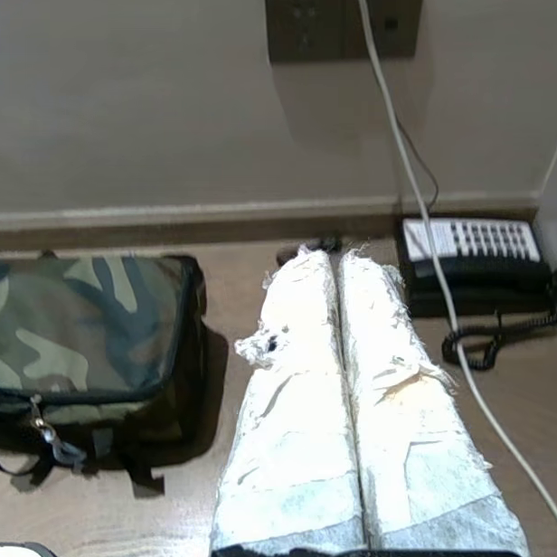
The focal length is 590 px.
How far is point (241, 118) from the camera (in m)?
0.784
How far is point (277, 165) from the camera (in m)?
0.855
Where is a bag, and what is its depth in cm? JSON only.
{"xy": [53, 354], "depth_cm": 66.7}
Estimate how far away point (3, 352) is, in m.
0.667
